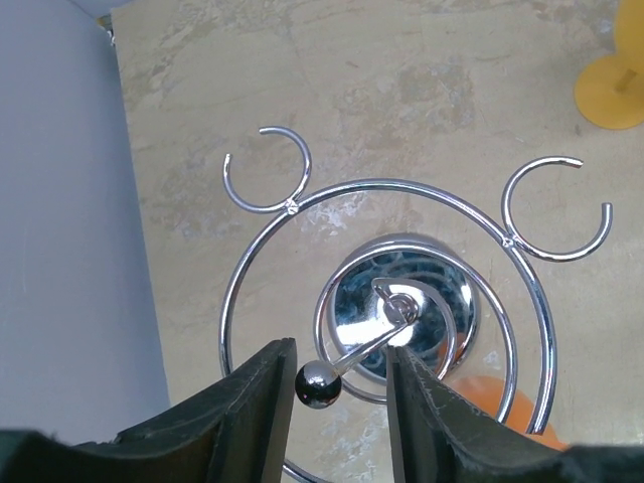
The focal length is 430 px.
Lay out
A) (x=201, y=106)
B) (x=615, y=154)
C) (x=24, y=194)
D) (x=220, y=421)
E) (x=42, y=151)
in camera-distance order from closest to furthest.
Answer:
(x=220, y=421) < (x=615, y=154) < (x=24, y=194) < (x=42, y=151) < (x=201, y=106)

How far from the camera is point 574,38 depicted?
406 millimetres

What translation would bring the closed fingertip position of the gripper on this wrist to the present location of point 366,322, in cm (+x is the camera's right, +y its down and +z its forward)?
(4.1, 5.3, 26.7)

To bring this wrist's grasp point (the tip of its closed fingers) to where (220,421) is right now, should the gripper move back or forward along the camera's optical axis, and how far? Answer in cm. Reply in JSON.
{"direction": "back", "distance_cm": 6.9}

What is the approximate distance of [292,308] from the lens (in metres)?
0.454

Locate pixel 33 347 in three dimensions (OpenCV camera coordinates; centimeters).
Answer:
(-24.7, 9.1, 38.6)

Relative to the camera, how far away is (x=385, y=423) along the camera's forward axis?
0.413 meters

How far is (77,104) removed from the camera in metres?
0.511

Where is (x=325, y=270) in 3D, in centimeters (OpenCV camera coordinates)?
(0.5, 3.0, 44.9)

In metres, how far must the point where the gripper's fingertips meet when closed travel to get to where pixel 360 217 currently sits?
0.303

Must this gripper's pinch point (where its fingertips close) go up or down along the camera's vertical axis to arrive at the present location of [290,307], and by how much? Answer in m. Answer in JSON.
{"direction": "down", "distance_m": 0.043}

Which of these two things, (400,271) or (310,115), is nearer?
(400,271)

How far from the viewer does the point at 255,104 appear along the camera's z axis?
0.495 meters

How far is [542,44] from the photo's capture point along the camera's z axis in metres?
0.414

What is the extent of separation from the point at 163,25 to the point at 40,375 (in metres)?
0.414

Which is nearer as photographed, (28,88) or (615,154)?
(615,154)

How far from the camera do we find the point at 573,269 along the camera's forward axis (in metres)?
0.383

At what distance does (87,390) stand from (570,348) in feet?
1.484

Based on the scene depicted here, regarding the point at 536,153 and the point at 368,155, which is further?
the point at 368,155

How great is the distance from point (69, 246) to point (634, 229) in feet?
1.780

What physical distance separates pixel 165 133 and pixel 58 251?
0.582ft

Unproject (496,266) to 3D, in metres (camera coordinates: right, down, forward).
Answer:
(0.167, 0.024, 0.402)

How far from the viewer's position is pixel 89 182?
1.620ft

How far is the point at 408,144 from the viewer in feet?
1.444

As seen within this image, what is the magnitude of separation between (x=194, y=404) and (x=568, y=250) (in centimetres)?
40.2

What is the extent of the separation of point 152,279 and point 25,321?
0.136 m

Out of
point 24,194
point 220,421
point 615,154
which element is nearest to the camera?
point 220,421
